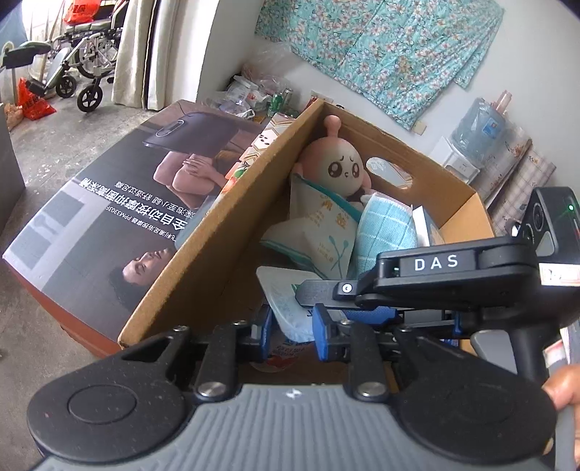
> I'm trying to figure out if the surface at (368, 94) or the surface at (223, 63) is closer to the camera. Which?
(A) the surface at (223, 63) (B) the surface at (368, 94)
A
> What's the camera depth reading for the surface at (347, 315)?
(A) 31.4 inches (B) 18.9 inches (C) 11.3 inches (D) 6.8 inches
D
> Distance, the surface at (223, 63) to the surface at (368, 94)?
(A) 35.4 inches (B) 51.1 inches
A
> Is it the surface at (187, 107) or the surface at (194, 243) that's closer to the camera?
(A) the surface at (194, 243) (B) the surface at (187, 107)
A
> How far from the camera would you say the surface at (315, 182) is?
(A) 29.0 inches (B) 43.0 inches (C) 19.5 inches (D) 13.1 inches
D
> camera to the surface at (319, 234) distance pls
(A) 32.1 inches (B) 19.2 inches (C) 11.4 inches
C
